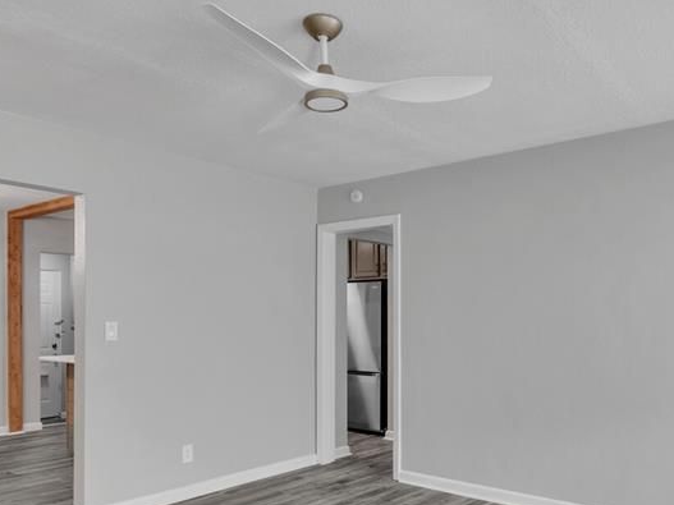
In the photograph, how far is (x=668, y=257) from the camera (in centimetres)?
340

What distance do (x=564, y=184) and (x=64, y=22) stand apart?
114 inches

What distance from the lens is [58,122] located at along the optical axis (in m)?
3.89

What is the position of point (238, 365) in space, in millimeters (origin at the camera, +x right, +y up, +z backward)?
(-739, -882, -4711)

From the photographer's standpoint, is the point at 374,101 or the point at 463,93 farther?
the point at 374,101

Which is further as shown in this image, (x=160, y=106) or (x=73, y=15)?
(x=160, y=106)

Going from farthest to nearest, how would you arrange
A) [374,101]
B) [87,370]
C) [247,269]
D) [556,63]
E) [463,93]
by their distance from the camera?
1. [247,269]
2. [87,370]
3. [374,101]
4. [556,63]
5. [463,93]

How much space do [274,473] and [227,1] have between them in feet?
12.0

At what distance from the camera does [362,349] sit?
6.47m

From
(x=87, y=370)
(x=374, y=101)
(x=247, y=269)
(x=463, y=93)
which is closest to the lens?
(x=463, y=93)

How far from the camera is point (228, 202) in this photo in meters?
4.78

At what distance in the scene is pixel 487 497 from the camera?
13.3 ft

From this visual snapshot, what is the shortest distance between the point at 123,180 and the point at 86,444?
1684 mm

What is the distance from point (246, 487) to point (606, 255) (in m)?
3.06

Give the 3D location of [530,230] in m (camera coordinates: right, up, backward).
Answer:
(1.33, 0.14, -4.07)

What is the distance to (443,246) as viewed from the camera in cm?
454

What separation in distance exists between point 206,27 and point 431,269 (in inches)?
102

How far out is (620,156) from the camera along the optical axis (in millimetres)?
3657

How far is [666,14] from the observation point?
90.9 inches

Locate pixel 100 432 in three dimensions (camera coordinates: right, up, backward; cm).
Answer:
(-147, -115, -388)

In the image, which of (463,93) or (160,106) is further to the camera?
(160,106)

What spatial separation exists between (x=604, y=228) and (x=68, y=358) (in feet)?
15.1

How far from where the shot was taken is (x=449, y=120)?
11.7 feet
